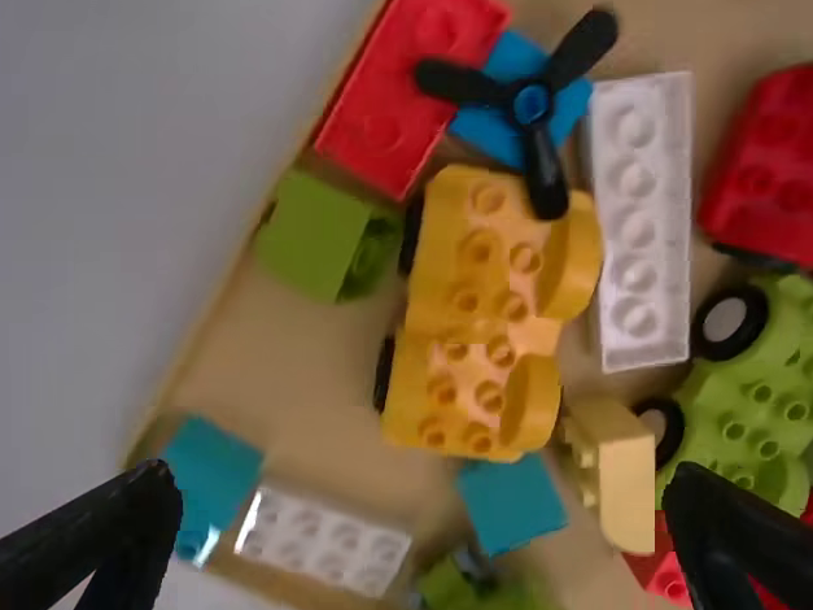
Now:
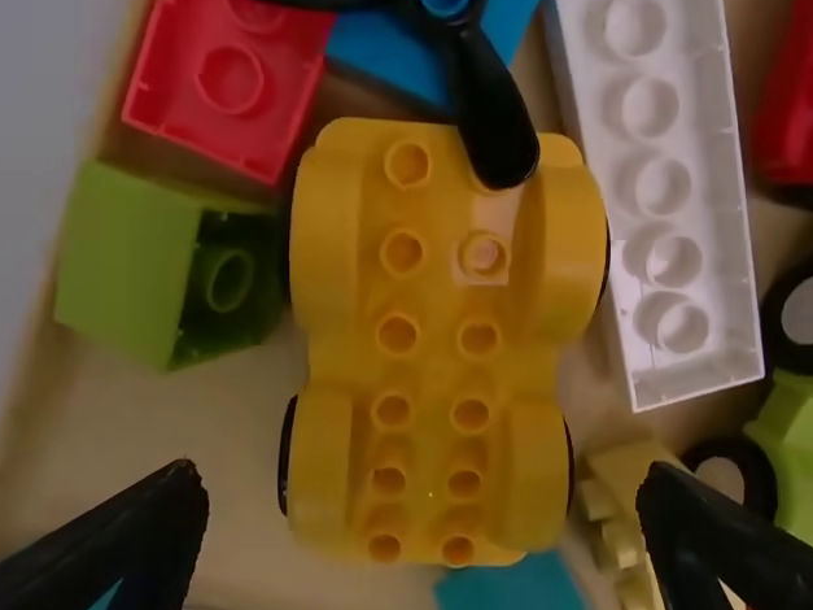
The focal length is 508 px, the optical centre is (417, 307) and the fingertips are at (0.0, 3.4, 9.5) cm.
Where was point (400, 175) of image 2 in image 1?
[486, 204]
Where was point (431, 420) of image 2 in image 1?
[479, 360]
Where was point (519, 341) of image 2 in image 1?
[539, 317]
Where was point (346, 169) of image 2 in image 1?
[457, 201]
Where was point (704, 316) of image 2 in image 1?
[655, 317]
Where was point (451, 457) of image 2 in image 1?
[487, 385]
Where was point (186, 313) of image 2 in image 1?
[347, 272]
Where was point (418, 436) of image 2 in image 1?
[469, 369]
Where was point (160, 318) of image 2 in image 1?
[331, 272]
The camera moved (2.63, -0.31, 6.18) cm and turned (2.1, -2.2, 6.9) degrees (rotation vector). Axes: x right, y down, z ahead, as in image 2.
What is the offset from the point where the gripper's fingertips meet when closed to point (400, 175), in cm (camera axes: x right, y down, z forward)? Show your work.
Match in image 1: (486, 204)
Lens distortion: small
With the camera's turn undone = (486, 204) rotated by (-2.1, 2.2, -6.9) degrees = (494, 214)
Shift in x = 494 − 400 = 94 px
Pixels from centre = 494 − 417 = 77 px
Depth = (focal length × move right − pixels from centre × move ahead) / shift = (508 × 2.63 − 77 × 6.18) / 94 = (1336.04 − 475.86) / 94 = 860.18 / 94 = 9.2 cm
Right of the camera = (x − centre x) × depth / focal length = (400 − 417) × 9.2 / 508 = -0.3 cm
Down from the camera = (y − centre y) × depth / focal length = (175 − 307) × 9.2 / 508 = -2.4 cm
Offset = (right, down, depth) − fingertips = (-0.3, -2.4, 9.2) − (0.0, 3.4, 9.5) = (-0.3, -5.8, -0.3) cm
Between the fingers? no
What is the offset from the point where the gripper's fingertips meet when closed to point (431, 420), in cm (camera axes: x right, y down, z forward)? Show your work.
Match in image 1: (479, 360)
Lens distortion: small
With the camera's turn undone = (479, 360) rotated by (-2.1, 2.2, -6.9) degrees = (506, 370)
Shift in x = 506 − 431 = 75 px
Pixels from centre = 506 − 417 = 89 px
Depth = (focal length × move right − pixels from centre × move ahead) / shift = (508 × 2.63 − 89 × 6.18) / 75 = (1336.04 − 550.02) / 75 = 786.02 / 75 = 10.5 cm
Right of the camera = (x − centre x) × depth / focal length = (431 − 417) × 10.5 / 508 = 0.3 cm
Down from the camera = (y − centre y) × depth / focal length = (420 − 307) × 10.5 / 508 = 2.3 cm
Offset = (right, down, depth) − fingertips = (0.3, 2.3, 10.5) − (0.0, 3.4, 9.5) = (0.3, -1.1, 1.0) cm
Between the fingers? maybe
